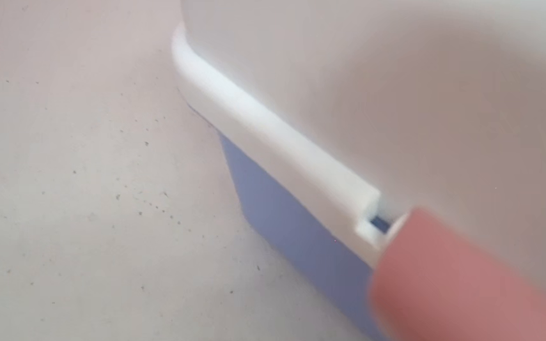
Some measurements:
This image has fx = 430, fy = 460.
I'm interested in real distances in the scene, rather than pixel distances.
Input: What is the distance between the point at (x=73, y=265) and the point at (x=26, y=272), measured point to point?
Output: 1.9 centimeters
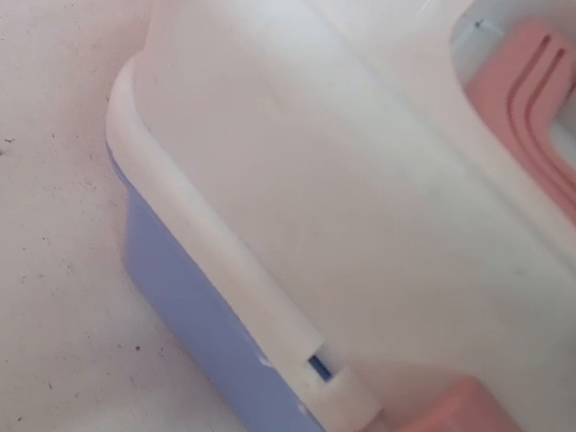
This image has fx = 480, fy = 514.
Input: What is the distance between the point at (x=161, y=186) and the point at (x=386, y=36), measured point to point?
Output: 6.0 centimeters
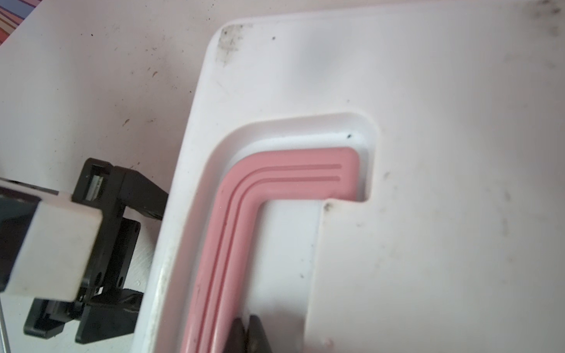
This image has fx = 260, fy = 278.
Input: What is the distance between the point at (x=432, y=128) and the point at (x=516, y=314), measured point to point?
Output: 5.2 centimeters
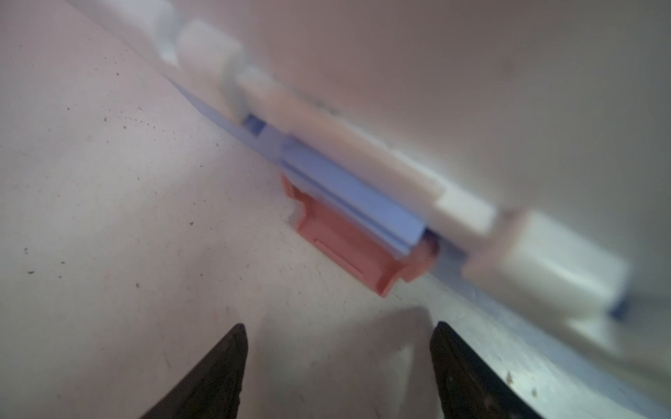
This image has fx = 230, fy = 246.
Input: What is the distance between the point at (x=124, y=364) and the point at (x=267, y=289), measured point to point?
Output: 6.9 centimeters
